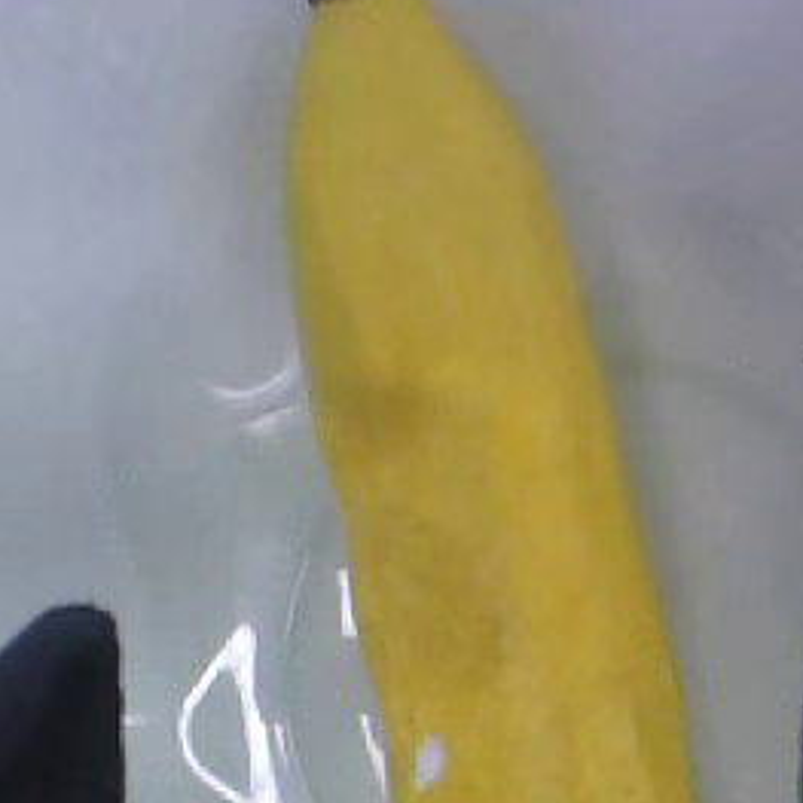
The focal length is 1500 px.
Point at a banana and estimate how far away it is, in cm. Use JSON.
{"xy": [538, 764], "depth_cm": 17.5}
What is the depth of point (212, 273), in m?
0.192
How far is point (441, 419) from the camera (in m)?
0.172
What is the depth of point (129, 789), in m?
0.207
